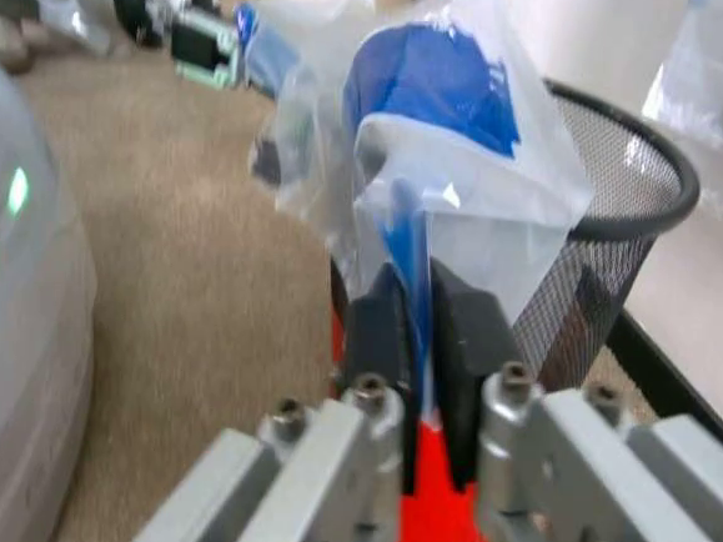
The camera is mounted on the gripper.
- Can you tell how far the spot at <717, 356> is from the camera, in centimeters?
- Roughly 41.2 cm
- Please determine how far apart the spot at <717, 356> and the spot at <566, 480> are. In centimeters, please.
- Roughly 48.6 cm
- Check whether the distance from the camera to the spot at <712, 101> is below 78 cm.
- Yes
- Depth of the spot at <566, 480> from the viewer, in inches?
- Roughly 2.7 in
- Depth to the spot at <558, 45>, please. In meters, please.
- Roughly 0.641 m
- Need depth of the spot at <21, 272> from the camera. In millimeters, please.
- Roughly 264 mm
